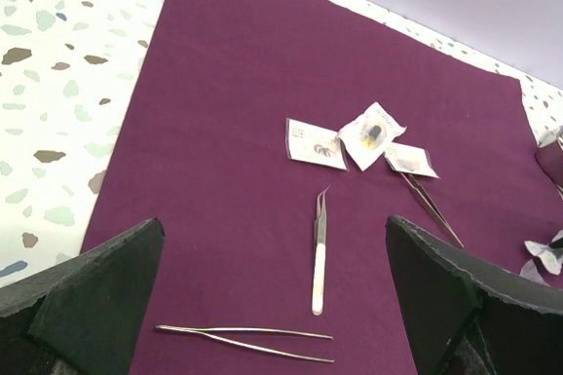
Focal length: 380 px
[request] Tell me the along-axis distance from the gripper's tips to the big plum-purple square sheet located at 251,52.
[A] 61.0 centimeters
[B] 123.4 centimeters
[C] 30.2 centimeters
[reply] [C]
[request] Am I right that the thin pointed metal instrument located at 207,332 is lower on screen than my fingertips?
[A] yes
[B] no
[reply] [A]
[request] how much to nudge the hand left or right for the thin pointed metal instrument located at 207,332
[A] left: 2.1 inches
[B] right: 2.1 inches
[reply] [A]
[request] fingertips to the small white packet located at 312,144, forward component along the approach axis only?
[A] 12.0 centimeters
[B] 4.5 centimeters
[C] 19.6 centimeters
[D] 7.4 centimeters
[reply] [C]
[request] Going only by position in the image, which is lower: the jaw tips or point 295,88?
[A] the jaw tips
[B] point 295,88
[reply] [A]
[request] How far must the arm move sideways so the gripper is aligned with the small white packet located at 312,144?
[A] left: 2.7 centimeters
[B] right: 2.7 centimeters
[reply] [B]
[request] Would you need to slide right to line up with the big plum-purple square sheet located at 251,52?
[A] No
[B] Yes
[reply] [A]
